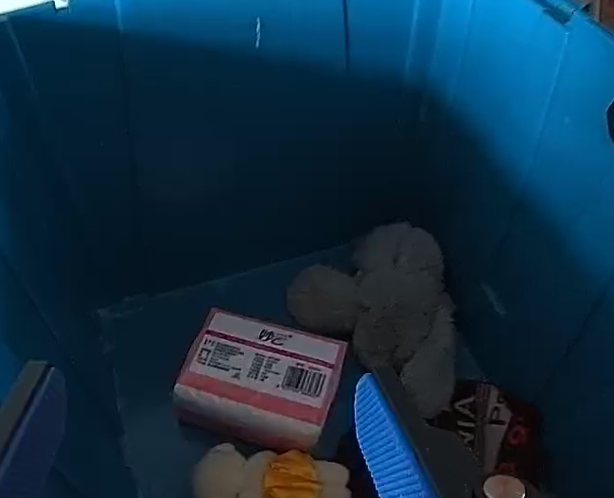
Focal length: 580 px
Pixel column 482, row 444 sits 413mm from the camera.
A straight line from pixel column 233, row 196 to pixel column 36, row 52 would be 201mm long.
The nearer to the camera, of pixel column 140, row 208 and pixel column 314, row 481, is pixel column 314, row 481.
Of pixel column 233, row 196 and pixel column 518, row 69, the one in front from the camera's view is pixel column 518, row 69.
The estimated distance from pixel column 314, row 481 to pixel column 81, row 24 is 344mm.
